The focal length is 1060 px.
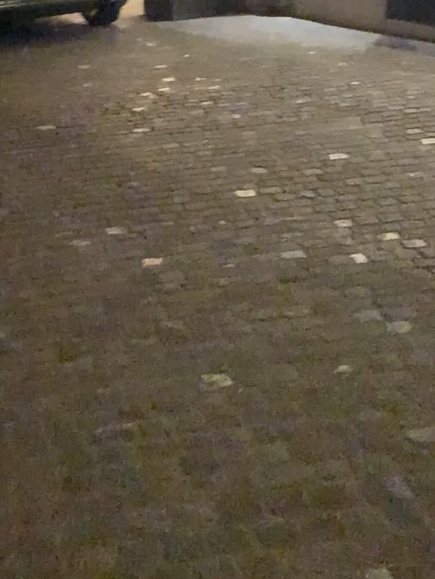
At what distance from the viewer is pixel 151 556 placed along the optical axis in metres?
2.28

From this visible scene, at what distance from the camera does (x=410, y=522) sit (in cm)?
239

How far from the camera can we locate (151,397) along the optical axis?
2.93m

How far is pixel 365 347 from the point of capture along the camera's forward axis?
125 inches

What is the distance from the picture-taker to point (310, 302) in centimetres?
349

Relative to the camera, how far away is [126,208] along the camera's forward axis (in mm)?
4449

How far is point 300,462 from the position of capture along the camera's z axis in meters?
2.61

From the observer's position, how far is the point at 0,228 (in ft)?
14.0

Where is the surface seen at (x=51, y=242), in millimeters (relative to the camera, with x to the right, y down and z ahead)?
(-643, -179, 4092)

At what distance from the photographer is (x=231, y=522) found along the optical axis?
7.84 feet
